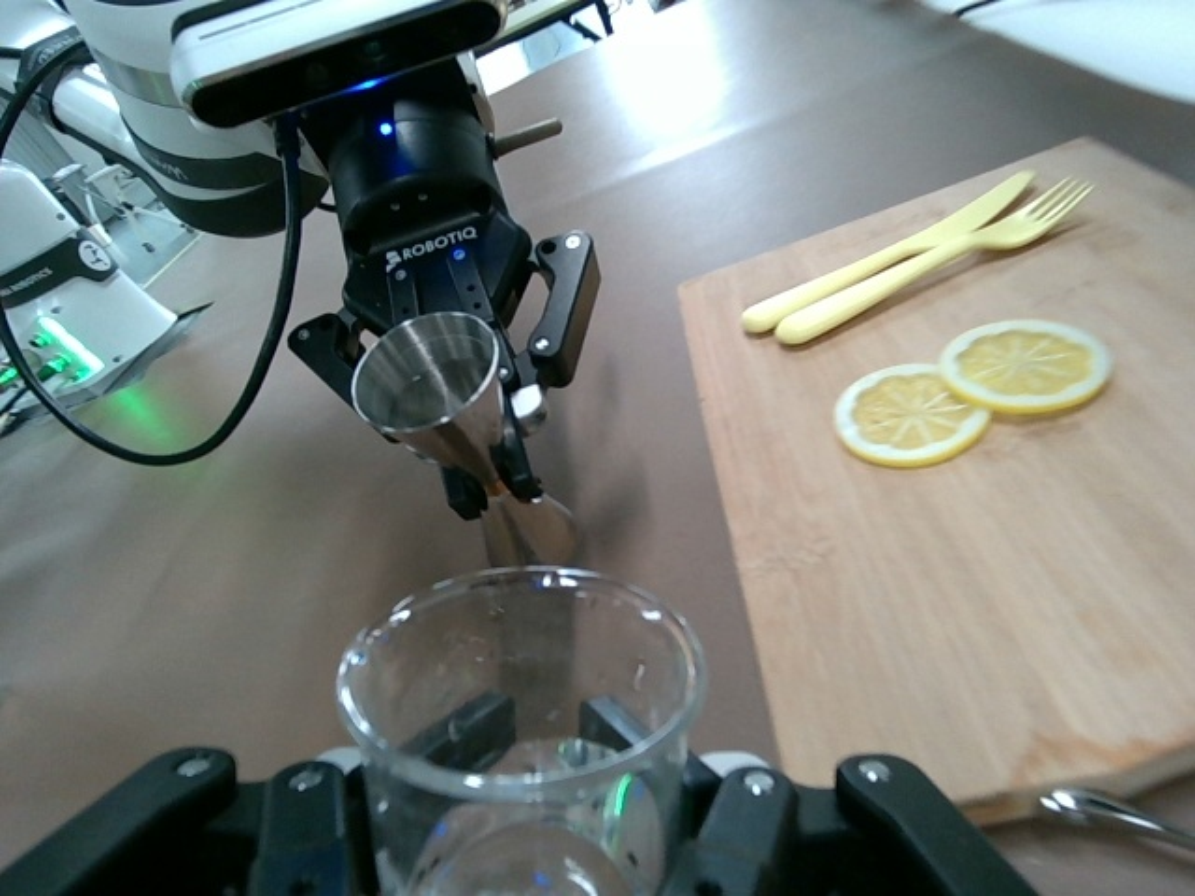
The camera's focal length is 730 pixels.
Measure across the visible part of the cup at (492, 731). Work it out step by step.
True size ≈ 4.9 cm
Edges: (351, 731), (686, 731)
Size in the image = 686 − 351 = 335 px
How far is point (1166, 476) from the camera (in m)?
0.226
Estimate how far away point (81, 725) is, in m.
0.378
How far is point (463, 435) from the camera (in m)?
0.206
